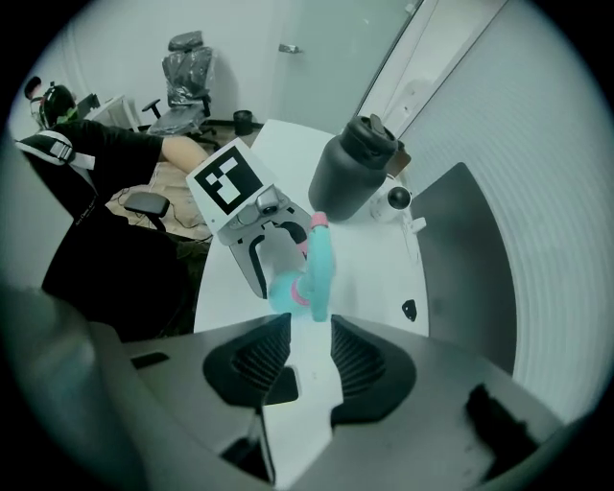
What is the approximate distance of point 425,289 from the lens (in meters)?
0.374

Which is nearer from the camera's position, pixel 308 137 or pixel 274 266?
pixel 274 266

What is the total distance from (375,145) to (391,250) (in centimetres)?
29.4

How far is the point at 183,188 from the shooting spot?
0.989m

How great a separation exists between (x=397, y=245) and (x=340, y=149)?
0.323 m

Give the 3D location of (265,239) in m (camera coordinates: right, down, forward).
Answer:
(-0.096, -0.011, 0.308)

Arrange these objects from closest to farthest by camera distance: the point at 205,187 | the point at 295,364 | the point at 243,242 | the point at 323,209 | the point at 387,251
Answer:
1. the point at 205,187
2. the point at 243,242
3. the point at 295,364
4. the point at 323,209
5. the point at 387,251

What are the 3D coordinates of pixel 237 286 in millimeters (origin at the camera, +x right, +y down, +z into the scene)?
(-142, 83, 263)

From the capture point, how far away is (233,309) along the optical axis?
0.807 feet

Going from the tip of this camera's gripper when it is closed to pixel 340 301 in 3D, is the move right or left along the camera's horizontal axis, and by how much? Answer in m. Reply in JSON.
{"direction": "right", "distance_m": 0.074}

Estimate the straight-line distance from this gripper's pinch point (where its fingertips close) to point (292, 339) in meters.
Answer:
0.198

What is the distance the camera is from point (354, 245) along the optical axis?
35.6cm

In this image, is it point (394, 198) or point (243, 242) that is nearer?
point (243, 242)

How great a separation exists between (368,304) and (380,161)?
30.0cm

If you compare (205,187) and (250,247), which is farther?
(250,247)

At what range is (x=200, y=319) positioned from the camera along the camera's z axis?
22.2cm

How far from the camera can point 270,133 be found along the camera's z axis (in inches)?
16.88

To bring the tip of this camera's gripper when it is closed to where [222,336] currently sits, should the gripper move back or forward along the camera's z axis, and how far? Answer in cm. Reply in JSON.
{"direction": "back", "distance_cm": 4.6}

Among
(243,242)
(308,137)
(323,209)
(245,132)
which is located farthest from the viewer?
(245,132)

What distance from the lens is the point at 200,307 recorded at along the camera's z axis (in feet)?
0.753

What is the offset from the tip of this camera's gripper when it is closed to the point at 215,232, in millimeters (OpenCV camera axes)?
(-95, -66, 35)

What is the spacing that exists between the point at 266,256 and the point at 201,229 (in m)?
0.969

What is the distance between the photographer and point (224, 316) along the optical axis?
0.236 m

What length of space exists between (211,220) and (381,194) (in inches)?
19.09

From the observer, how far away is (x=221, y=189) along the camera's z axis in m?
0.130

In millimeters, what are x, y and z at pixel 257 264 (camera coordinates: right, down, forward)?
(-75, 29, 202)

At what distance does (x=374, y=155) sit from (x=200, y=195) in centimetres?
24.5
